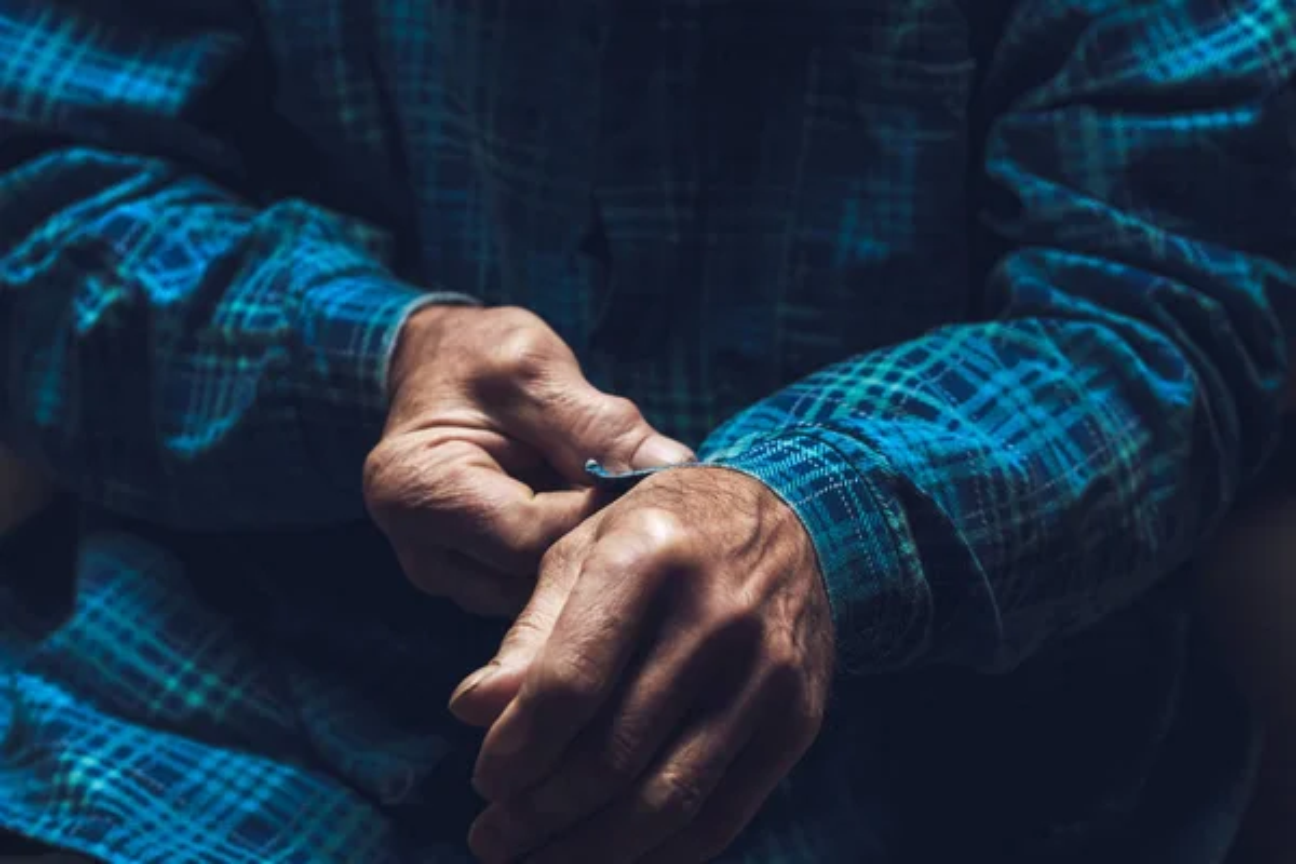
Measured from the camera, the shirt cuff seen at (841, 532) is 29.9 inches away.
